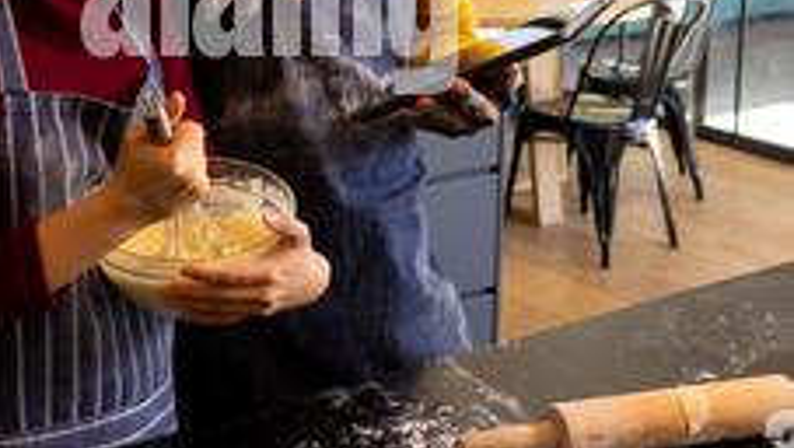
Query: What's the physical length of the tablet at (x=498, y=61)?
Result: Probably 26 cm.
